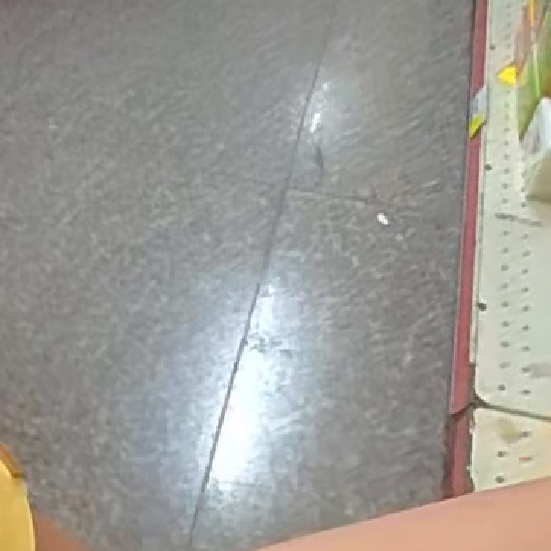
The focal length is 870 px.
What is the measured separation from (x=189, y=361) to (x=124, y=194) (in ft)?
1.077

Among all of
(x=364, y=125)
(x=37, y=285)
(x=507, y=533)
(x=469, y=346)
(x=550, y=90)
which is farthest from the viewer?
(x=364, y=125)

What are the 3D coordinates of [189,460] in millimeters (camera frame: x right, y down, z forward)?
(-95, 205, 961)

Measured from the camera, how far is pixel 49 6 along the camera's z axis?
1.601 m

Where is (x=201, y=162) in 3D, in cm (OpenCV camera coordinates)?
(-11.1, -17.1, 130.5)

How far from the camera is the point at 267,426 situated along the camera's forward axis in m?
1.006

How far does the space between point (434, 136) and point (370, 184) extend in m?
0.153

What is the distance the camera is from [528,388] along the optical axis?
0.817 m

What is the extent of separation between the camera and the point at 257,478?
0.953 metres

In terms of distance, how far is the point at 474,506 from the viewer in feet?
1.288

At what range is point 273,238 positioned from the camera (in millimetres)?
1197

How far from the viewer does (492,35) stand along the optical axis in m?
1.192

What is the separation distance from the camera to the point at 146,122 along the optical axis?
57.24 inches

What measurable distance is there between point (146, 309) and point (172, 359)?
0.080m

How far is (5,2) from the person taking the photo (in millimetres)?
1598

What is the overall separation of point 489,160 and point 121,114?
0.680 meters

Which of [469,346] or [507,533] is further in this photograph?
[469,346]

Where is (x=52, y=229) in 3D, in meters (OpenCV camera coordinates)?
(-0.315, -0.066, 1.218)

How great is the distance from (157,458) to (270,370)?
179 mm

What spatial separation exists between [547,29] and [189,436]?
0.627m

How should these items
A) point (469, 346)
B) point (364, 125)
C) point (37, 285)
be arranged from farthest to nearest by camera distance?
point (364, 125)
point (37, 285)
point (469, 346)
